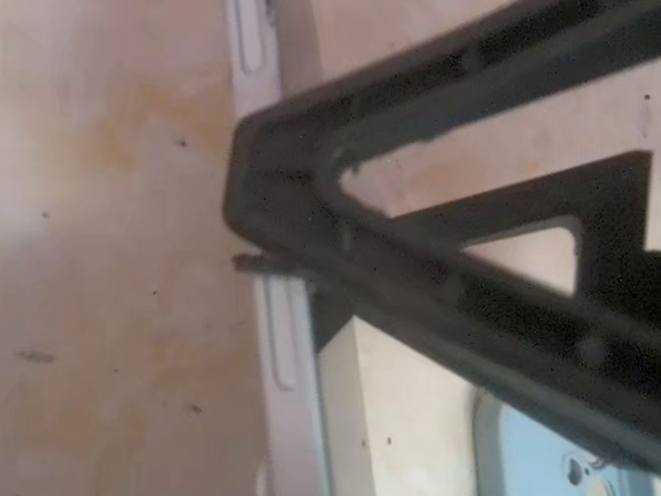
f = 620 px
### depth from camera for the spot at (269, 149)
1. 1.0 in 2. 0.5 in 3. 1.9 in 4. 3.4 in
4

### farther from camera: the spot at (58, 484) or the spot at (625, 188)?
1. the spot at (58, 484) 2. the spot at (625, 188)
2

### Depth to the spot at (637, 446), please.
1. 4.0 in 2. 2.6 in
2

### How much distance separates the camera from the spot at (82, 390)?
1. 4.7 in 2. 2.4 in 3. 1.2 in 4. 0.6 in
1

### Give me the depth of the spot at (531, 330).
1. 1.0 in 2. 0.6 in 3. 1.7 in 4. 2.8 in
4

